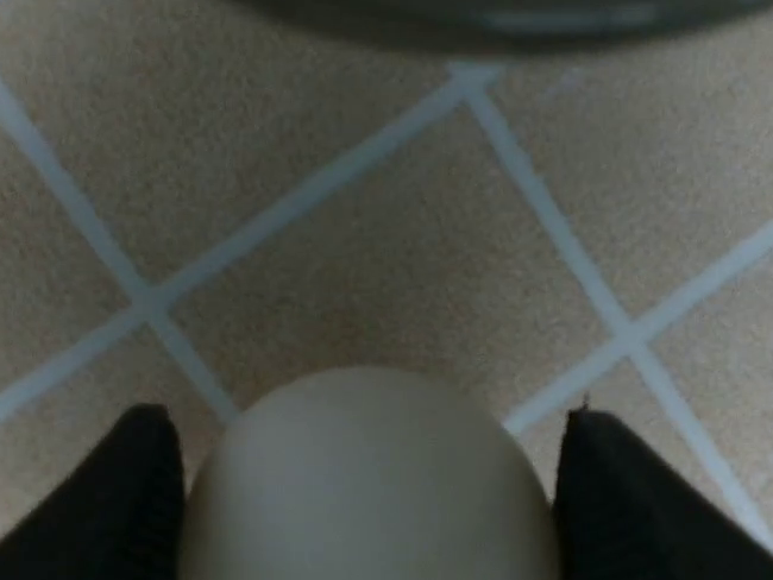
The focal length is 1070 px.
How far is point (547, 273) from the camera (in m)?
0.135
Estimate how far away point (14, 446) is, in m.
0.125
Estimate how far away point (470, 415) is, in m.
0.110
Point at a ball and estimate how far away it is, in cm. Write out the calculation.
Pixel: (371, 519)
Edge pixels: (188, 502), (546, 502)
Apparent size = 546 − 188 = 358 px
Actual size ≈ 3.6 cm
Distance = focal length × actual size ÷ apparent size = 1070 × 3.6 ÷ 358 = 10.8 cm
